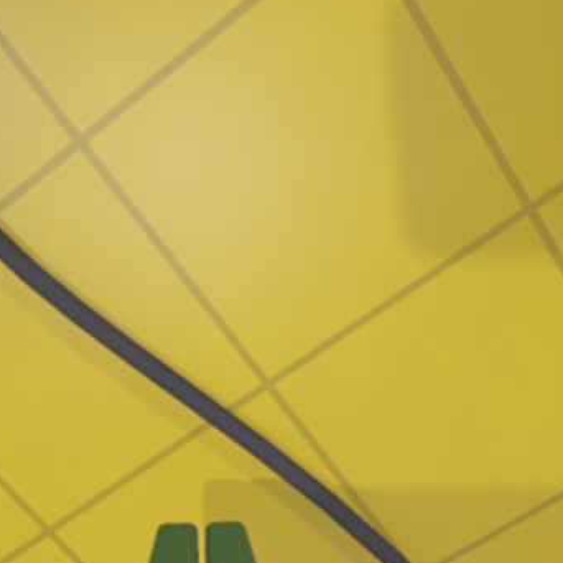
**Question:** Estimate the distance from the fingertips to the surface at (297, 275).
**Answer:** 5 cm.

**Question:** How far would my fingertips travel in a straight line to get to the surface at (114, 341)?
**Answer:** 4 cm.

